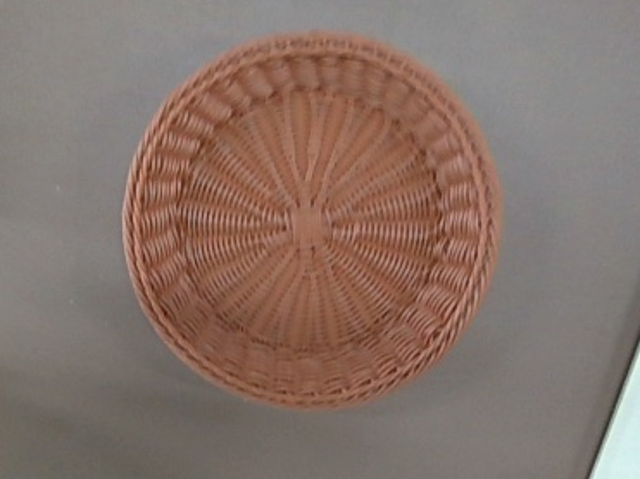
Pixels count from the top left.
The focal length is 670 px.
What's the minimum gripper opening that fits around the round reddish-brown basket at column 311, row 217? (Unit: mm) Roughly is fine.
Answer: 291 mm
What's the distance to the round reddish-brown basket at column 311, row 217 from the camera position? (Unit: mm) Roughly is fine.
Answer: 562 mm
